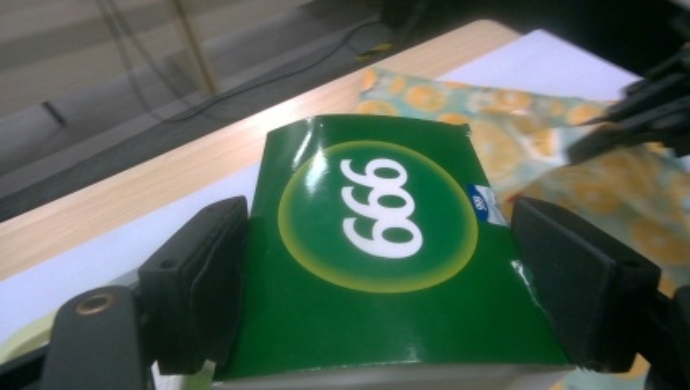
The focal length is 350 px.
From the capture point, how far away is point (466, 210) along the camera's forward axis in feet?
0.283

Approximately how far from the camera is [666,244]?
0.321 metres

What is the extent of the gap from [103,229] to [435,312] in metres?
0.411

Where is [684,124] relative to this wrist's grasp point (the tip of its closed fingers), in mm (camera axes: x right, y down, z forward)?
(215, -53, 119)

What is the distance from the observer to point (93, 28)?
3.649ft

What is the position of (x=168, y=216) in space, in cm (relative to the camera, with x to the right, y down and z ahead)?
(-17.7, 2.3, 35.6)

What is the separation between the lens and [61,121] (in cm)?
142.9

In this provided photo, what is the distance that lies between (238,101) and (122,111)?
1.572ft

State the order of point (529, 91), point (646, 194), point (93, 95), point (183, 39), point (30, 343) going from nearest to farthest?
point (30, 343)
point (646, 194)
point (529, 91)
point (183, 39)
point (93, 95)

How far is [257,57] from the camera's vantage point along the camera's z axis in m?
1.665

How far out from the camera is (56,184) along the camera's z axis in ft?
4.059

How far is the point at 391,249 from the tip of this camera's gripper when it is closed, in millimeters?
38

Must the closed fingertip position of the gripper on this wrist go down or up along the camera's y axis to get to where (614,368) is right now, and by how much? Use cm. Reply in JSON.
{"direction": "down", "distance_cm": 2.6}

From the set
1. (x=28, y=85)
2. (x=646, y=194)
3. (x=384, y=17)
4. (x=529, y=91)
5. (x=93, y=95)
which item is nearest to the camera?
(x=646, y=194)

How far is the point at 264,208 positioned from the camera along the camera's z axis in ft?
0.278

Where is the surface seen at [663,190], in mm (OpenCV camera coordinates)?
(323, -3, 353)

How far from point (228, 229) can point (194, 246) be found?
10 mm

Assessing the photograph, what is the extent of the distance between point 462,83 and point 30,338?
1.592ft

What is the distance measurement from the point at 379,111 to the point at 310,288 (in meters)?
0.388

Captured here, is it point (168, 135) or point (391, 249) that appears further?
point (168, 135)

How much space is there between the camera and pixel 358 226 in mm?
78

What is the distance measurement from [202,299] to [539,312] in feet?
0.221

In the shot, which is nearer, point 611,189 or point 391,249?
point 391,249

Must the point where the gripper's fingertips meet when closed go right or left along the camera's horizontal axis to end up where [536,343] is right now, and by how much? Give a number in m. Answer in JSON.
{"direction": "right", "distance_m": 0.027}

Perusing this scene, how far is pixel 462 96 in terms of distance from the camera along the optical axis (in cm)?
44.4

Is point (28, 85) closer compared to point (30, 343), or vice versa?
point (30, 343)

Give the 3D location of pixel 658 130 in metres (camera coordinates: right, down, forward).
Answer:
(0.216, -0.044, 0.239)
